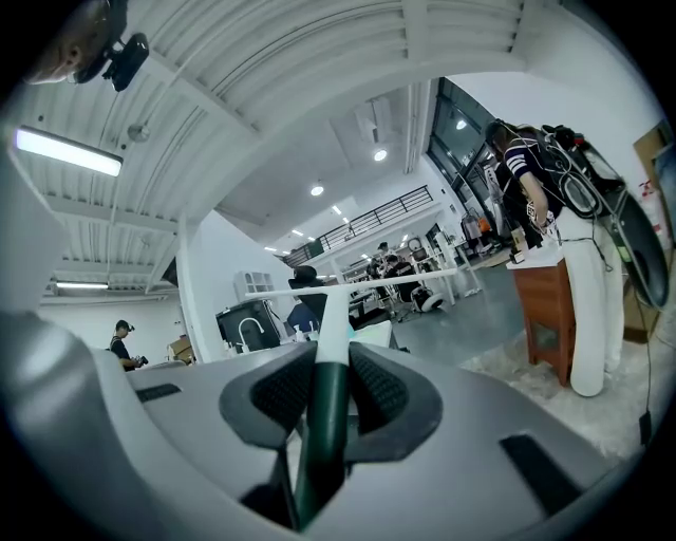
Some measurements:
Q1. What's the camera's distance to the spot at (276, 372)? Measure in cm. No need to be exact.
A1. 6 cm

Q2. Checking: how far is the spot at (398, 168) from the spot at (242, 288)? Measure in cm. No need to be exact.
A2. 730 cm

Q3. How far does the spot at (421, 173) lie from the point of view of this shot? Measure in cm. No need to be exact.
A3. 544 cm

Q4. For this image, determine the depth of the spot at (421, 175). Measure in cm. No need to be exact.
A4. 554 cm

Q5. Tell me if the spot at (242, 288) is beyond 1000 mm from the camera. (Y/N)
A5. Y

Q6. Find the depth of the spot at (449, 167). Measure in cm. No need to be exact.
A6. 410 cm

